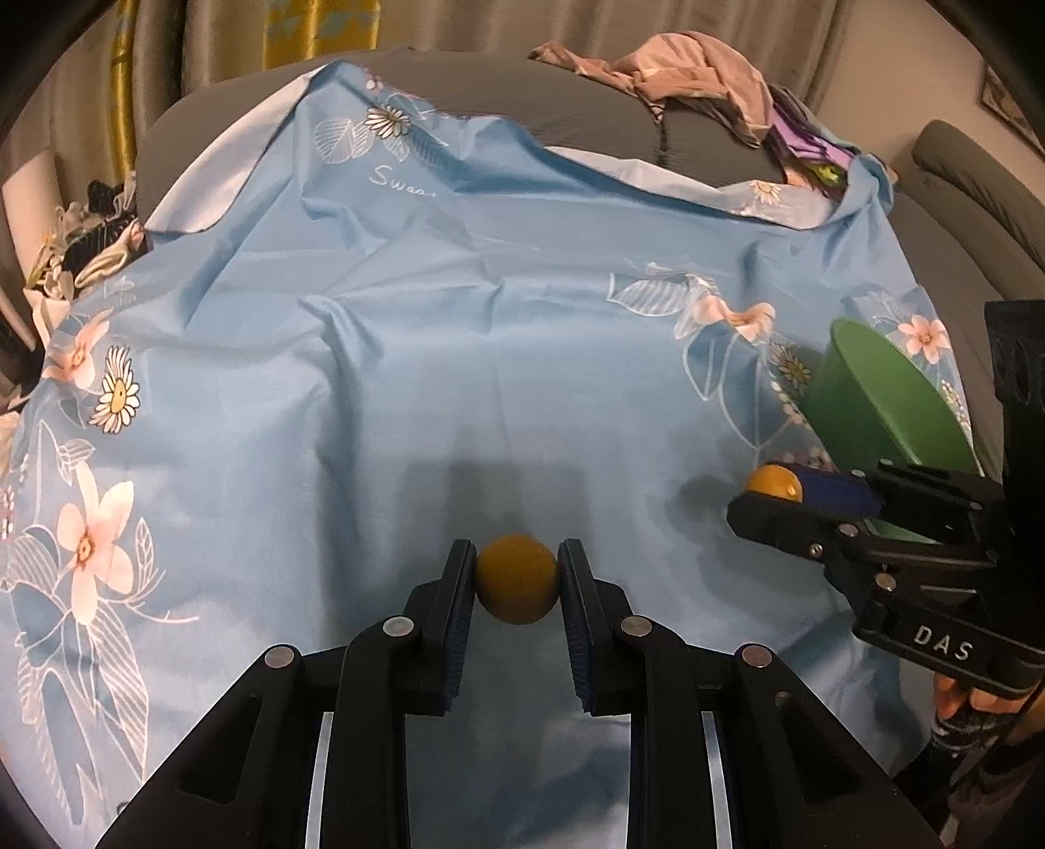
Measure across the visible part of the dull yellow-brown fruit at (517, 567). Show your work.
Actual size ≈ 2.6 cm
Edge pixels: (517, 533), (517, 625)
Apparent size = 625 - 533 = 92 px
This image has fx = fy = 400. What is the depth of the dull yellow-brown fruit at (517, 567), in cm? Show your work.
Depth = focal length · actual size / apparent size = 400 · 2.6 / 92 = 11.3 cm
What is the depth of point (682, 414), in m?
0.247
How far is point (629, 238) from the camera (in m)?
0.394
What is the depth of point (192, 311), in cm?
22.1
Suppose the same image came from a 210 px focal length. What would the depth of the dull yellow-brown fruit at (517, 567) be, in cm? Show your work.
Depth = focal length · actual size / apparent size = 210 · 2.6 / 92 = 5.9 cm
